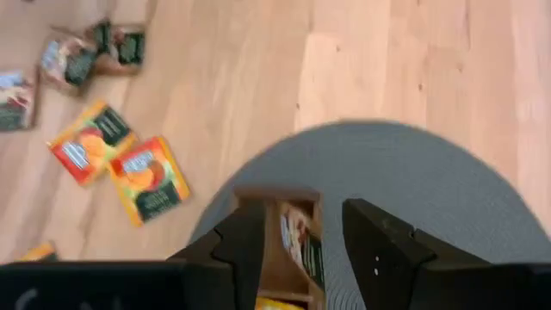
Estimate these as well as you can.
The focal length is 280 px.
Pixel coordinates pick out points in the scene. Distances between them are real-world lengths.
The direct distance between the spot at pixel [1, 120] and the spot at pixel [72, 14] works out to 146 mm.
The depth at the spot at pixel [72, 14] is 333 mm.
The estimated depth of the spot at pixel [374, 150] from the camera is 292 mm.
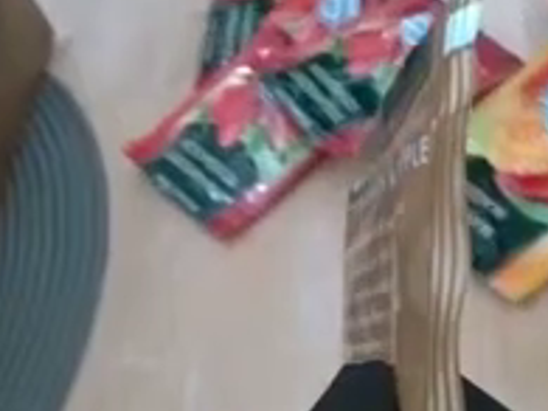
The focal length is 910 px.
The direct distance between the spot at pixel [29, 116] and the spot at pixel [15, 322] works out to 108 mm.
The depth at the spot at pixel [29, 116] is 382 mm.
The estimated depth of the spot at pixel [184, 49] from the camera is 379 mm.
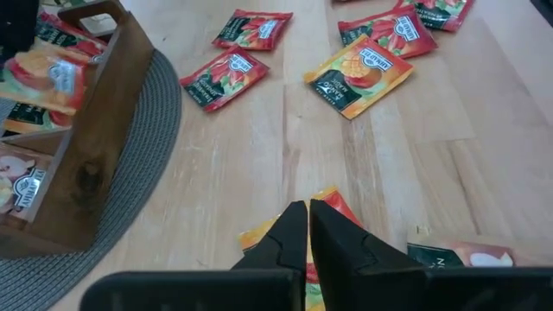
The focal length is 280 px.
The direct distance between the spot at pixel [77, 208] and the spot at pixel [75, 133] works out to 56 mm.
The depth at the spot at pixel [77, 208] is 200 mm.
The estimated depth of the spot at pixel [524, 209] from the camera is 165 mm.
